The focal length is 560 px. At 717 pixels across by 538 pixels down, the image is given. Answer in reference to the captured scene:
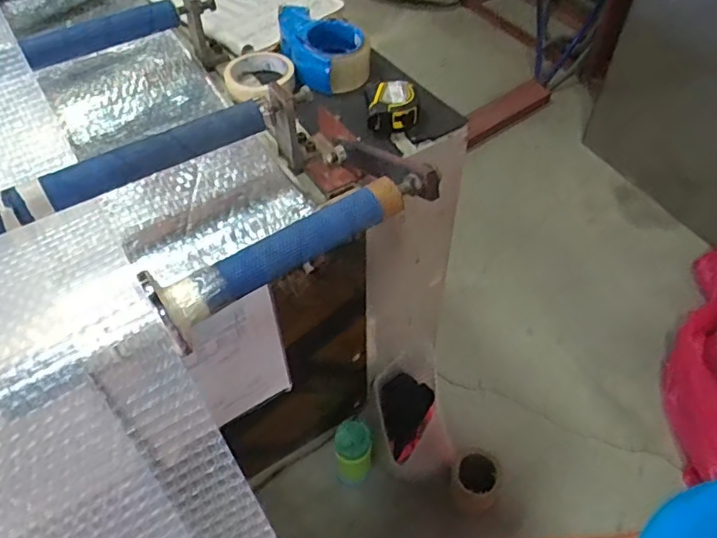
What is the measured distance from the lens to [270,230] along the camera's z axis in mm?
619

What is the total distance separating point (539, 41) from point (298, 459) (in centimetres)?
186.0

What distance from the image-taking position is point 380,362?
1.096m

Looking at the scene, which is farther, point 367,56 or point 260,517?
point 367,56

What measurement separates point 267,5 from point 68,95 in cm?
35.2

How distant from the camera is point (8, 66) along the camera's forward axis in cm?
65.9

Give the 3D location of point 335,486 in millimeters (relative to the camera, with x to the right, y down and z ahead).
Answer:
(-52, 491, 1273)

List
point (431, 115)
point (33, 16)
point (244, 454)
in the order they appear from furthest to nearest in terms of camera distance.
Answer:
point (244, 454) > point (33, 16) > point (431, 115)

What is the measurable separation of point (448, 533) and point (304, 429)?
1.517 feet

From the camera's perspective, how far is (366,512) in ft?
4.322

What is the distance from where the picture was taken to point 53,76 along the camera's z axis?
802 mm

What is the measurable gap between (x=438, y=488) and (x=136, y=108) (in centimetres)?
92.6

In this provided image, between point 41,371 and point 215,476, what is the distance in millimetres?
160

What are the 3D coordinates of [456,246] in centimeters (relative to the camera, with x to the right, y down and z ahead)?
(32.3, -7.4, 184.7)

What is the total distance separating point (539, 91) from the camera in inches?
71.73

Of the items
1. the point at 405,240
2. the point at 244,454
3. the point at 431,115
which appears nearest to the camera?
the point at 431,115

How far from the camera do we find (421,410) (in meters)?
1.130

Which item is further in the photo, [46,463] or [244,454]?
[244,454]

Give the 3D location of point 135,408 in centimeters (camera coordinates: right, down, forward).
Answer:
(-17.3, 10.9, 44.2)

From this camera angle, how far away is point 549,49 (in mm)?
2135

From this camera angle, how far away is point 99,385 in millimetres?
430

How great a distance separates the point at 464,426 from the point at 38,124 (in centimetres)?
107.5

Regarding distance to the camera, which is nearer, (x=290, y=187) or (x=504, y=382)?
(x=290, y=187)
